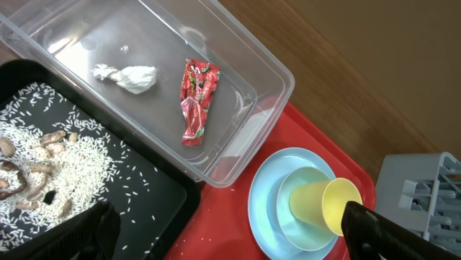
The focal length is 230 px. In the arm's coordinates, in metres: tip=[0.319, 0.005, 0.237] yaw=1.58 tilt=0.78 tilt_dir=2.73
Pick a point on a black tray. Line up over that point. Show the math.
Black tray: at (170, 202)
Going straight down, the gripper lands at: (162, 195)
Offset right in the picture: about 0.012 m
Offset up in the picture: about -0.010 m
Picture right, in the arm's axes = (cos(yaw), sin(yaw)) = (cos(1.58), sin(1.58)) = (-0.009, 1.000)
Picture up, in the arm's axes = (-sin(yaw), cos(yaw)) = (-1.000, -0.009)
Move = offset right * picture right + offset up * picture up = 0.012 * (-0.009, 1.000) + (-0.010) * (-1.000, -0.009) = (0.010, 0.012) m
Goal = tip + move = (0.319, 0.005) + (0.010, 0.012) = (0.329, 0.017) m
Distance to move = sqrt(0.010^2 + 0.012^2) = 0.016 m
Lined up already (within 0.02 m)? 0.016 < 0.02, so yes
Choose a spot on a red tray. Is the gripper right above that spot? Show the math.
Red tray: at (217, 237)
Going straight down, the gripper lands at: (162, 195)
Offset right in the picture: about 0.080 m
Offset up in the picture: about -0.060 m
Picture right, in the arm's axes = (cos(yaw), sin(yaw)) = (cos(1.58), sin(1.58)) = (-0.009, 1.000)
Picture up, in the arm's axes = (-sin(yaw), cos(yaw)) = (-1.000, -0.009)
Move = offset right * picture right + offset up * picture up = 0.080 * (-0.009, 1.000) + (-0.060) * (-1.000, -0.009) = (0.059, 0.081) m
Goal = tip + move = (0.319, 0.005) + (0.059, 0.081) = (0.378, 0.086) m
Distance to move = sqrt(0.059^2 + 0.081^2) = 0.100 m
Lined up (within 0.02 m)? 0.100 >= 0.02, so no
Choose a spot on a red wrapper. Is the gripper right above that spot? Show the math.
Red wrapper: at (200, 76)
Going straight down, the gripper lands at: (162, 195)
Offset right in the picture: about 0.043 m
Offset up in the picture: about 0.176 m
Picture right, in the arm's axes = (cos(yaw), sin(yaw)) = (cos(1.58), sin(1.58)) = (-0.009, 1.000)
Picture up, in the arm's axes = (-sin(yaw), cos(yaw)) = (-1.000, -0.009)
Move = offset right * picture right + offset up * picture up = 0.043 * (-0.009, 1.000) + 0.176 * (-1.000, -0.009) = (-0.176, 0.041) m
Goal = tip + move = (0.319, 0.005) + (-0.176, 0.041) = (0.143, 0.046) m
Distance to move = sqrt((-0.176)^2 + 0.041^2) = 0.181 m
Lined up (within 0.02 m)? 0.181 >= 0.02, so no
